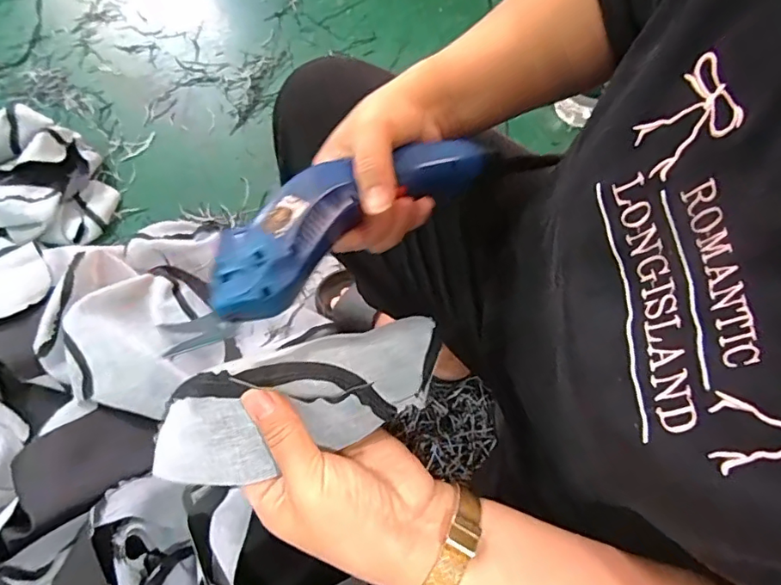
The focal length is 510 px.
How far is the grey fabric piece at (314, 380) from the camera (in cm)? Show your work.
Edge pixels: (155, 446), (432, 369)
Actual size ≈ 16.2 cm
Size in pixels = √((432 − 155)² + (446 − 369)²) = 288 px
Depth = focal length × actual size ÷ size in pixels = 510 × 16.2 ÷ 288 = 28.7 cm
